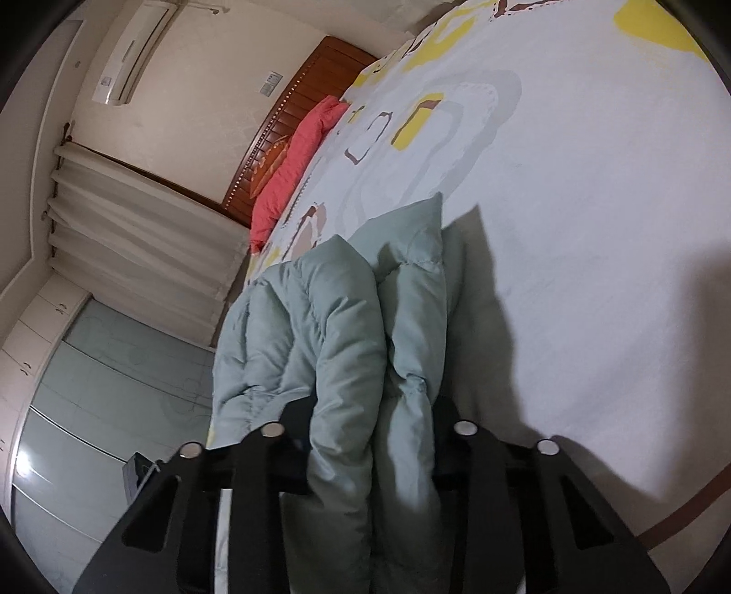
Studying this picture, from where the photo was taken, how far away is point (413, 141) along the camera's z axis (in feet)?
0.76

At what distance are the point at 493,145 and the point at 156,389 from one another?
2.60 metres

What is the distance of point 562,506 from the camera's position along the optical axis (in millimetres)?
42

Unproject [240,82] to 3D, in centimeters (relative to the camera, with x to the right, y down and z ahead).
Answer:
(-79.5, -137.8, 117.7)

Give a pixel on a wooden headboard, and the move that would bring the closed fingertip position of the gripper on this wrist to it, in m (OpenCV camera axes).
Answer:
(311, 82), offset (-0.338, -1.333, 1.091)

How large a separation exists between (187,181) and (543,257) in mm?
2104

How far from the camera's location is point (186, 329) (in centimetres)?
216.7

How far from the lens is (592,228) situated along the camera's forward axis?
0.07m

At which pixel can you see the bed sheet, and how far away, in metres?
[571,229], 0.081 metres

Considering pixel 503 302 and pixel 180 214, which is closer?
pixel 503 302

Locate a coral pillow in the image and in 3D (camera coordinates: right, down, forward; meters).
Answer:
[293,174], at (-0.347, -0.599, 1.141)

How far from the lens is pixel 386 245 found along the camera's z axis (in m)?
0.12

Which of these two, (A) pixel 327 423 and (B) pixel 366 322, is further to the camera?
(B) pixel 366 322

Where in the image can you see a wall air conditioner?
(133, 55)

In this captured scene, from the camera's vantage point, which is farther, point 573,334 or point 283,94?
point 283,94

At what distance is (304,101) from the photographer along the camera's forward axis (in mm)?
1289

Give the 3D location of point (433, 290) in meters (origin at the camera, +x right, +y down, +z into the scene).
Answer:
(0.024, -0.006, 0.103)

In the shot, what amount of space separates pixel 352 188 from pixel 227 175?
167.5 cm

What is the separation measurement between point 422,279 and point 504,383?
0.05m

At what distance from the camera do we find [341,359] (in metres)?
0.09

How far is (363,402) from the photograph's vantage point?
3.28 inches
